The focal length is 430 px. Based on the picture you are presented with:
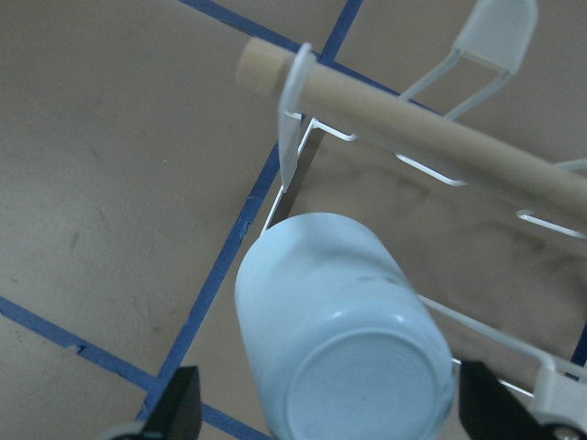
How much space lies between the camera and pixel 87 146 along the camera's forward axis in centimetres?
28.3

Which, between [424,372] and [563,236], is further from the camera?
[563,236]

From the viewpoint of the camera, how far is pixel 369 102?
0.109m

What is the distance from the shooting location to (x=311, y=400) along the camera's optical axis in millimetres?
117

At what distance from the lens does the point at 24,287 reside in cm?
27.6

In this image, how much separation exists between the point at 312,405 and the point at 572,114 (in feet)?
0.912

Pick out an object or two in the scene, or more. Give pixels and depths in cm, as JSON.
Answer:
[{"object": "wooden rod", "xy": [413, 124], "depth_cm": 11.0}]

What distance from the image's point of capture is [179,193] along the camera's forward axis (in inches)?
11.05

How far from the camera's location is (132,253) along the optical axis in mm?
278

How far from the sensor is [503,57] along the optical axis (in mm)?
128

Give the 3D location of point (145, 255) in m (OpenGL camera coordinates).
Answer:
(-0.098, -0.023, -0.278)

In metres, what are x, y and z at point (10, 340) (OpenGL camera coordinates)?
(-0.183, -0.078, -0.273)

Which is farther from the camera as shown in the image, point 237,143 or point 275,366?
point 237,143

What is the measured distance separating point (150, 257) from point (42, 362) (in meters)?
0.096

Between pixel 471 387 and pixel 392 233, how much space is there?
0.151 metres

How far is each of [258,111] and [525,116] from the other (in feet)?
0.588

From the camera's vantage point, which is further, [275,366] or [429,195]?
[429,195]

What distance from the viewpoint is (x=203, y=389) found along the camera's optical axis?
272 mm
